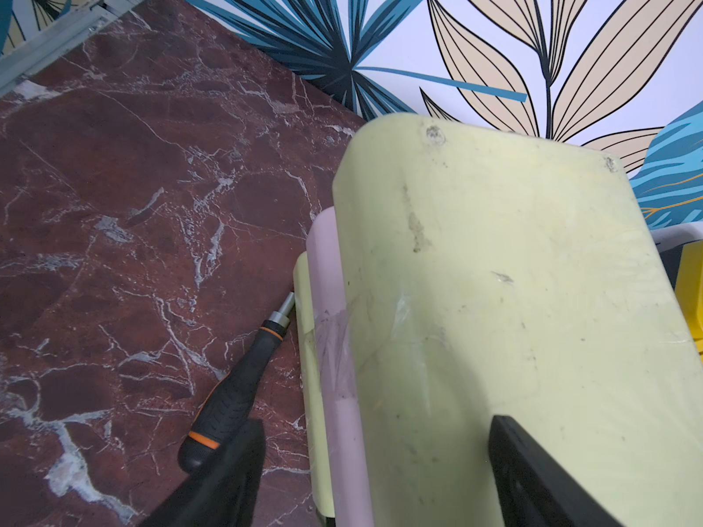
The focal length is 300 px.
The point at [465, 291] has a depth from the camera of 11.1 cm.
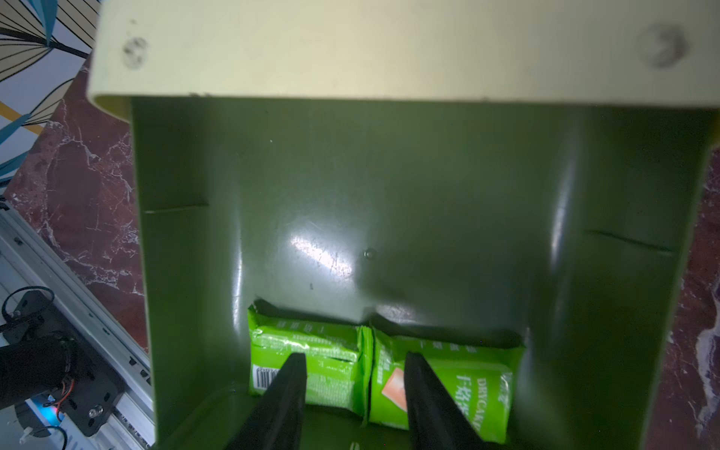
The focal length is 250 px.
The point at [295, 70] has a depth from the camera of 6.9 cm.
